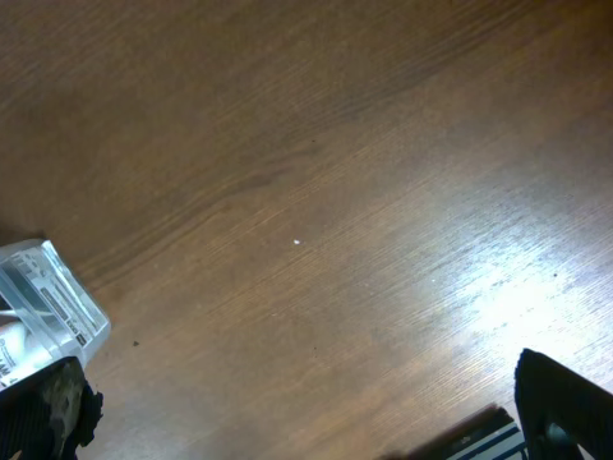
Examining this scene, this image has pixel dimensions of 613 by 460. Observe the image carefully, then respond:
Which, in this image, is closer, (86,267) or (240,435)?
(86,267)

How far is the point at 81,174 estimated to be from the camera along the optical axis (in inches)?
14.02

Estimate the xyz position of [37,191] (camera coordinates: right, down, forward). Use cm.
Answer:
(-24.0, -3.5, 35.6)

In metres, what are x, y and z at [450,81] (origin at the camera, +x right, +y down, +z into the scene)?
(0.124, -0.129, 0.364)

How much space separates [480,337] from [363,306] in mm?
121

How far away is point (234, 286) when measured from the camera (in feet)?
1.263

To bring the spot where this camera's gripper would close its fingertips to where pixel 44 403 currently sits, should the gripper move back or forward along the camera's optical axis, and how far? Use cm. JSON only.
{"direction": "back", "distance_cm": 2.0}

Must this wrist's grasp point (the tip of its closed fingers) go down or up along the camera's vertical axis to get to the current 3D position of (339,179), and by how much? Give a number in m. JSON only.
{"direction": "up", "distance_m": 0.080}

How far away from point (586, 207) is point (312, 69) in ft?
0.926

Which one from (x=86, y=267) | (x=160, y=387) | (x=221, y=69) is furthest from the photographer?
(x=160, y=387)

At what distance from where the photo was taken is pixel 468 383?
42.0 cm

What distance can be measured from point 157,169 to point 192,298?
12.3 cm

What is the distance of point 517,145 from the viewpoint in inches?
14.91

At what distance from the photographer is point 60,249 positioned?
367 millimetres

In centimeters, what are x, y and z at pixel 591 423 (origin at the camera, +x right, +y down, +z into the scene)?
(4.8, 3.3, 7.2)

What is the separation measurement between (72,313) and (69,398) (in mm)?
286

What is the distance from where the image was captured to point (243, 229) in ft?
1.232

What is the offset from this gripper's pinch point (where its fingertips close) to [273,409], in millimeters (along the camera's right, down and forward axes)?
(-28, 144, 317)

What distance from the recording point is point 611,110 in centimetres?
37.9

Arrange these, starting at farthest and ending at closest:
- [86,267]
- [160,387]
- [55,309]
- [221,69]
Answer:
[160,387]
[86,267]
[221,69]
[55,309]

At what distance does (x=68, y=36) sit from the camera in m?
0.335

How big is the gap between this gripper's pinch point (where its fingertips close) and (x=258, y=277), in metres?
0.293

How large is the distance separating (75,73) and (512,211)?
40.6 cm

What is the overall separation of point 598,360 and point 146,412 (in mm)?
453

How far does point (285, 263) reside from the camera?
38.4 centimetres

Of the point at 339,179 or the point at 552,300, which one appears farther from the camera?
the point at 552,300
